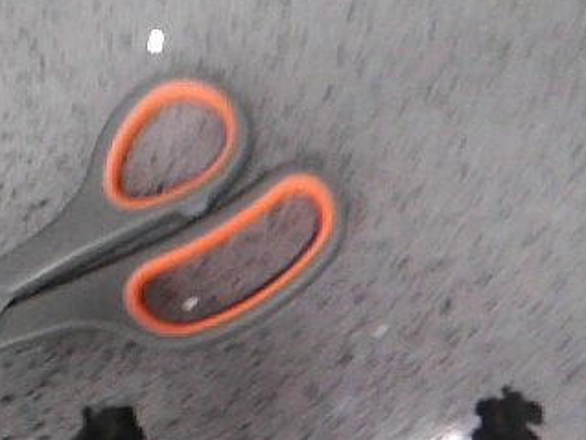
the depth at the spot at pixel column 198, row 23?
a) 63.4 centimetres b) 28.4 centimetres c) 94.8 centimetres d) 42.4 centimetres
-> b) 28.4 centimetres
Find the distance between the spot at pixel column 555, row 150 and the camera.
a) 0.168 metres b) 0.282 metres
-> b) 0.282 metres
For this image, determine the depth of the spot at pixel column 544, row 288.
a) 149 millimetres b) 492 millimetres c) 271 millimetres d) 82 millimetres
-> c) 271 millimetres
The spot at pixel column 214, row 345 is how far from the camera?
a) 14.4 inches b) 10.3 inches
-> b) 10.3 inches
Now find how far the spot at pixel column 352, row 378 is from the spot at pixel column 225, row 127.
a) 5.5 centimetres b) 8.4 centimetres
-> b) 8.4 centimetres
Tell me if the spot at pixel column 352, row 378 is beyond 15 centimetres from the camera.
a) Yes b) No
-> a) Yes
